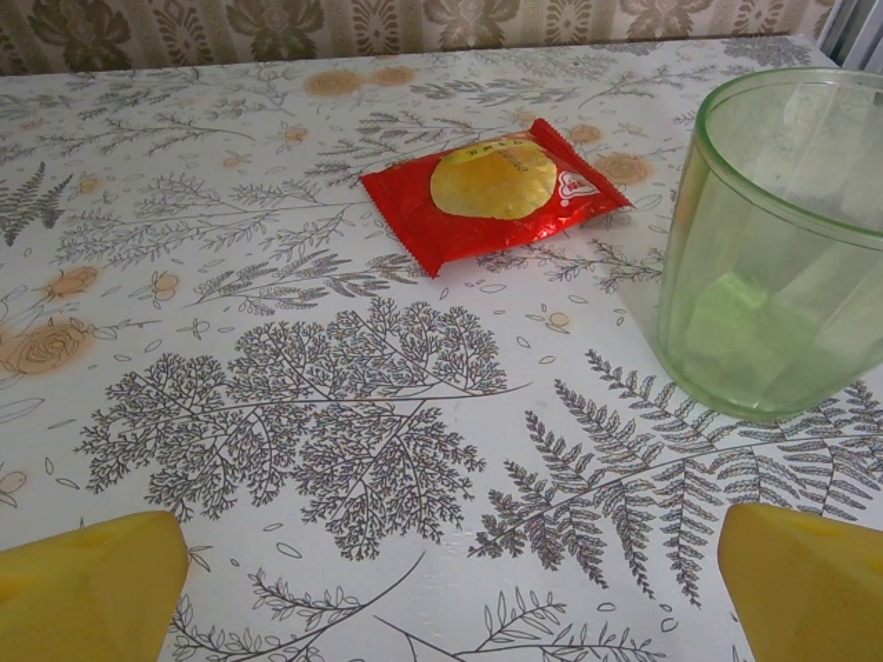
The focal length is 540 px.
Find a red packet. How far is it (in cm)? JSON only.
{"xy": [497, 195], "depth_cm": 24.5}
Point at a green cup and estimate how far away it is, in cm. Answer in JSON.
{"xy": [773, 248], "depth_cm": 13.2}
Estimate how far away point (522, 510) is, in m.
0.17
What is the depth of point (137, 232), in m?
0.27
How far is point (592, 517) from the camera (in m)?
0.17
